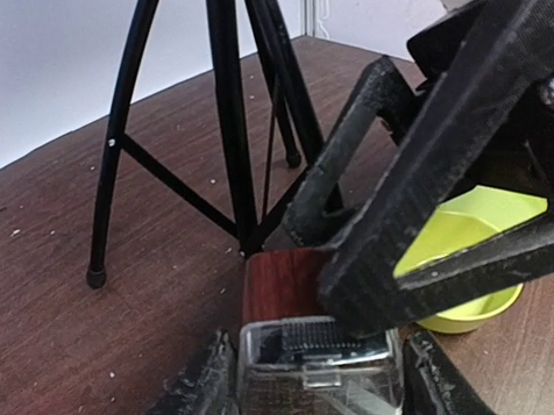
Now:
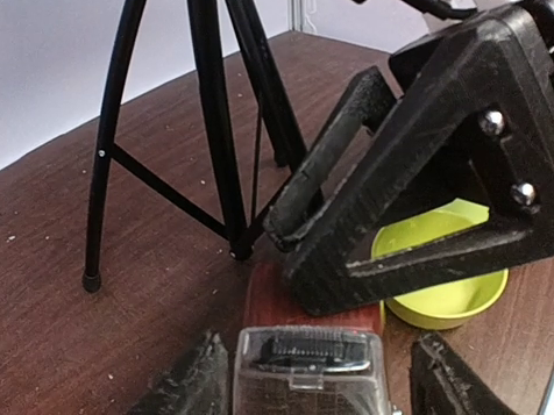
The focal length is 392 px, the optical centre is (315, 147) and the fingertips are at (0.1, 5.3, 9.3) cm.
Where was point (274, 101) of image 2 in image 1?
[292, 92]
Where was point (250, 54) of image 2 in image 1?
[269, 42]
